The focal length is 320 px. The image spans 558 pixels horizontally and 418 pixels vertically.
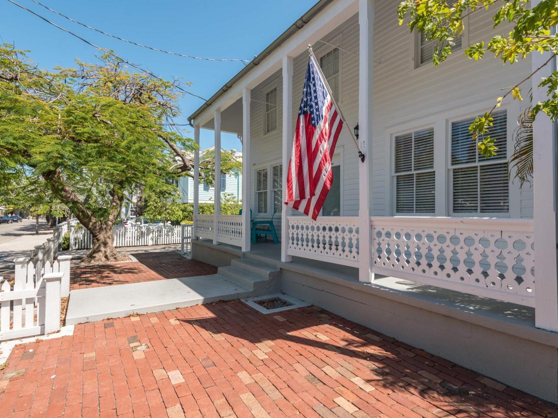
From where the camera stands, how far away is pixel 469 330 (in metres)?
3.25

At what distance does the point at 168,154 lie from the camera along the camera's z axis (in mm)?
7922

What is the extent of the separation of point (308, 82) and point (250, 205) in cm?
690

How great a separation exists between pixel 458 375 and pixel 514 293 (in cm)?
95

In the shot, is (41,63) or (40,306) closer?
(40,306)

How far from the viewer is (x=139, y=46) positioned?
1147cm

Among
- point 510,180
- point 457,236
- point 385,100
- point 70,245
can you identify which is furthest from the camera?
point 70,245

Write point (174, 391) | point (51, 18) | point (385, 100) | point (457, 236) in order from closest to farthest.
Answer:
point (174, 391) → point (457, 236) → point (385, 100) → point (51, 18)

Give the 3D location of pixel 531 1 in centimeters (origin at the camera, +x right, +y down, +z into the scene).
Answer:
(234, -193, 298)

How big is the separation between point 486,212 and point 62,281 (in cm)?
749

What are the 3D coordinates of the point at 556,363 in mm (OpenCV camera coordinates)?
(2294, 1281, 2668)

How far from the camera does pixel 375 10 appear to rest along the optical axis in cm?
675

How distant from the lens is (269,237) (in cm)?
1079

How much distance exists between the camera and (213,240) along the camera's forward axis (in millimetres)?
9073

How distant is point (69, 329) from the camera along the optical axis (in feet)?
13.8

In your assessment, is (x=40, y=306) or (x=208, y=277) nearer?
(x=40, y=306)

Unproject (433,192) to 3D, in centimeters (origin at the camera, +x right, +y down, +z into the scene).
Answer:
(284, -30, 591)

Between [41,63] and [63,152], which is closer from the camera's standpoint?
[63,152]

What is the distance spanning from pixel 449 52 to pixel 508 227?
1.74m

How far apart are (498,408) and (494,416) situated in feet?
0.49

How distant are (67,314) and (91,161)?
2674mm

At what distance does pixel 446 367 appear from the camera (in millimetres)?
3278

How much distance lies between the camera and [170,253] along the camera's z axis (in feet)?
40.5
